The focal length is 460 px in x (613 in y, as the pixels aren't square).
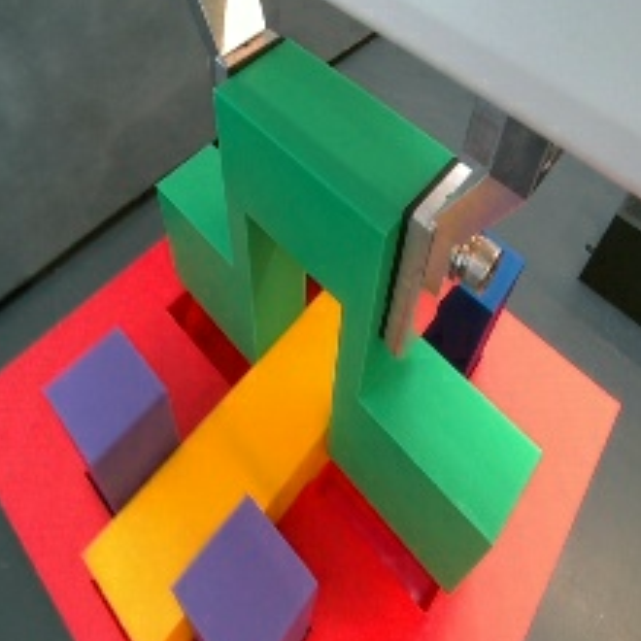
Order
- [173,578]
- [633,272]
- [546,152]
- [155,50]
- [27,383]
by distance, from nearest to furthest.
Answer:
[546,152] → [173,578] → [27,383] → [633,272] → [155,50]

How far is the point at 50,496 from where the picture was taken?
186 mm

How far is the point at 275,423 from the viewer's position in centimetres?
18.2

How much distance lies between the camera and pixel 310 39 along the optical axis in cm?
44.2

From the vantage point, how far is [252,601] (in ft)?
0.41

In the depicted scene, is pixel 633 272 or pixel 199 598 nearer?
pixel 199 598

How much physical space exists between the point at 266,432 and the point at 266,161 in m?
0.08

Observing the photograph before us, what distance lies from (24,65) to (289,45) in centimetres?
24.8

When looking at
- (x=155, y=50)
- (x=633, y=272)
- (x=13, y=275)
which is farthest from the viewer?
(x=155, y=50)

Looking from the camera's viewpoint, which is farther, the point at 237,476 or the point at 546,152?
the point at 237,476

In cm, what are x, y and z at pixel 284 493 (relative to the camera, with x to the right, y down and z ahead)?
(-1.4, 5.1, 17.8)

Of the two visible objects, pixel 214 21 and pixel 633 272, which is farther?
pixel 633 272

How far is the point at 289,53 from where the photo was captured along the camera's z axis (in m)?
0.14

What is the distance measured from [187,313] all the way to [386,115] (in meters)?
0.16

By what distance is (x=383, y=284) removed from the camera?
0.405 ft

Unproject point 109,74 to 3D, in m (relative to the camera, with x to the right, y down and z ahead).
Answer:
(-0.156, -0.136, 0.330)

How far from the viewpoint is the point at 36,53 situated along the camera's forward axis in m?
0.30

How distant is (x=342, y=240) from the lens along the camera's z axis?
4.80 inches

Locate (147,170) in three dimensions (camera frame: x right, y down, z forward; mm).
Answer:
(-134, -87, 348)

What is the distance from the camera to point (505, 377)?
238 millimetres

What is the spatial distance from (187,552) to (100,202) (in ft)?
0.80

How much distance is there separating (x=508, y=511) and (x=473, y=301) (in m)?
0.07

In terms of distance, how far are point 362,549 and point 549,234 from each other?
0.910 ft
